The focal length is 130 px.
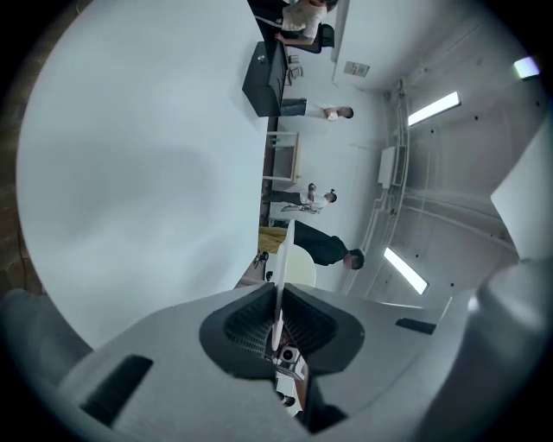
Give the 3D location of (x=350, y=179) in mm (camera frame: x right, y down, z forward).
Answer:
(1830, -1026, 2943)

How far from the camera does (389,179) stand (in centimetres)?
224.2

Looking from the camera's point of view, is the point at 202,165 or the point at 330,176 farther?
the point at 330,176

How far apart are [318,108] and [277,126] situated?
1.380m

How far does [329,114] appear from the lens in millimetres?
1871

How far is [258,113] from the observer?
0.340m

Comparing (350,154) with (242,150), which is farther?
(350,154)

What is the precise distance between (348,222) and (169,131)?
12.107 ft

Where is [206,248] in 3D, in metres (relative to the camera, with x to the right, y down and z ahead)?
(-0.143, 0.057, 0.242)

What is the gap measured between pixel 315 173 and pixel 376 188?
1640 mm

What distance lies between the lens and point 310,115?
2020 millimetres

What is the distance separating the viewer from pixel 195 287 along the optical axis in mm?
213

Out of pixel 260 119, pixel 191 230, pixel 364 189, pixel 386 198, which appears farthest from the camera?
pixel 364 189

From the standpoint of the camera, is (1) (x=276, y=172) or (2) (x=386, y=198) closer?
(2) (x=386, y=198)

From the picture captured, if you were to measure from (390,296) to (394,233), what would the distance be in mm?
1687

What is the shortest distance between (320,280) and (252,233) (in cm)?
404.6

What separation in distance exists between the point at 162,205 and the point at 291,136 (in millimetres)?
3554

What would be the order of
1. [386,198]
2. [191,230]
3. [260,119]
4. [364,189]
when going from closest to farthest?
[191,230], [260,119], [386,198], [364,189]

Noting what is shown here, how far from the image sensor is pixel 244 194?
387 mm

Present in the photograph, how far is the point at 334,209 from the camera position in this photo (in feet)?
10.498

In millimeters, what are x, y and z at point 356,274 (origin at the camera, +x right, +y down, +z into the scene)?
(2128, 1456, 3054)

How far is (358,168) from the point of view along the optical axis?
283.8 cm

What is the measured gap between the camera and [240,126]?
28.5cm
